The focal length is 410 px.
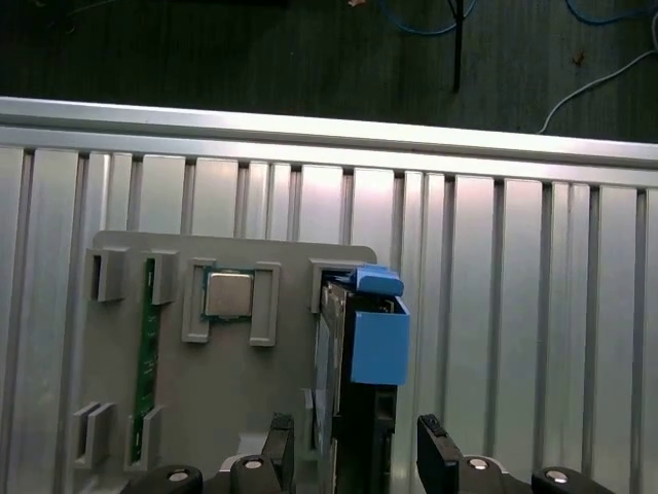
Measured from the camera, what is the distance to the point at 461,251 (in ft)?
1.023

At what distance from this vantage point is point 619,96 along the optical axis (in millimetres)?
1201

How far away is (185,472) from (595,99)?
1.464 meters

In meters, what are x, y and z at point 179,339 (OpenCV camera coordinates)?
(-0.106, 0.062, 0.287)

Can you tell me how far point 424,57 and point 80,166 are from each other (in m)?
1.096

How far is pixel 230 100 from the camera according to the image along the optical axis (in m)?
1.113

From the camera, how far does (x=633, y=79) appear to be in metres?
1.207

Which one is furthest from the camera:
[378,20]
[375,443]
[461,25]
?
[378,20]

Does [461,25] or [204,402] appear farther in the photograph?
[461,25]

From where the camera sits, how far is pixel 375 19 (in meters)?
1.156

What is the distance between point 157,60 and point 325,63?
1.514 ft

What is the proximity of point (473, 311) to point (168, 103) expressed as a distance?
106.3 centimetres

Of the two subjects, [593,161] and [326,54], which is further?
[326,54]

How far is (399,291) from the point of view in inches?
5.71

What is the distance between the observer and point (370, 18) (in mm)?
1156

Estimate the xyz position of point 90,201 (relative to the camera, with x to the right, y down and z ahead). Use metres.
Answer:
(-0.173, -0.037, 0.293)

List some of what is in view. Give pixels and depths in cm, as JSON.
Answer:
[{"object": "memory stick", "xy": [147, 360], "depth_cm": 26.9}, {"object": "processor chip", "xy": [228, 293], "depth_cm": 28.1}, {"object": "disk", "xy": [375, 345], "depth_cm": 14.7}]

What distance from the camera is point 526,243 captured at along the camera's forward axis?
0.316 metres
